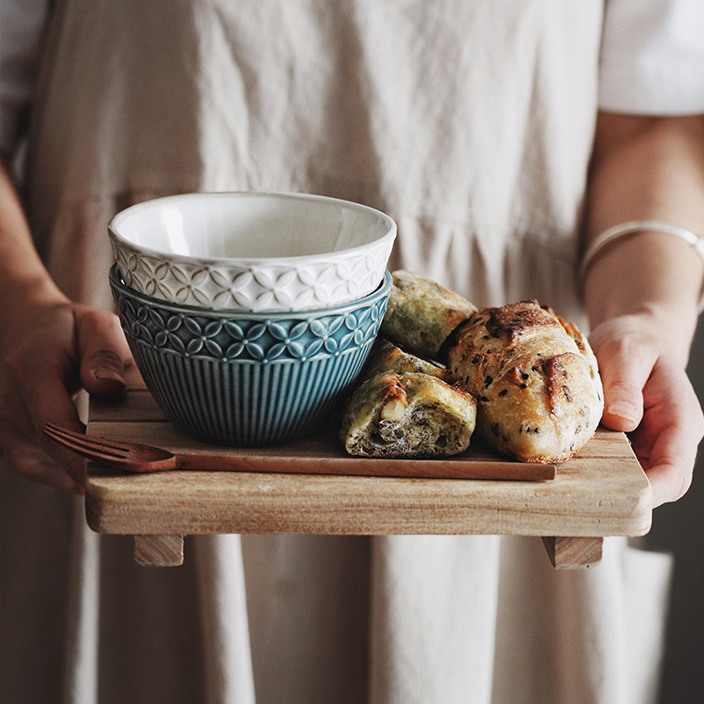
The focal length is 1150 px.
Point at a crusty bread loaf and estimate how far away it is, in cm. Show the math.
Pixel: (528, 380)
Edges: (479, 310), (577, 451)
Apparent span = √((577 - 479)² + (451 - 310)²) = 172 px
Actual span ≈ 7.5 cm
Depth = focal length · actual span / apparent span = 1150 · 7.5 / 172 = 50.1 cm
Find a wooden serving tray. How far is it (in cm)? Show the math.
Pixel: (358, 499)
Edges: (85, 486), (649, 508)
Apparent span = √((649 - 85)² + (508 - 486)²) = 564 px
Actual span ≈ 23.4 cm
Depth = focal length · actual span / apparent span = 1150 · 23.4 / 564 = 47.7 cm
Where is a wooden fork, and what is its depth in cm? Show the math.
Pixel: (287, 462)
Edges: (44, 430), (554, 476)
Apparent span = √((554 - 44)² + (476 - 430)²) = 512 px
Actual span ≈ 21.8 cm
Depth = focal length · actual span / apparent span = 1150 · 21.8 / 512 = 49.0 cm
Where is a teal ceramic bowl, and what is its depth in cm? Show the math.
Pixel: (246, 363)
Edges: (135, 360), (360, 365)
Apparent span = √((360 - 135)² + (365 - 360)²) = 225 px
Actual span ≈ 9.6 cm
Depth = focal length · actual span / apparent span = 1150 · 9.6 / 225 = 49.1 cm
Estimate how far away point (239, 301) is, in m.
0.467
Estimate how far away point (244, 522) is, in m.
0.475
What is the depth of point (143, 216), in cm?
52.6
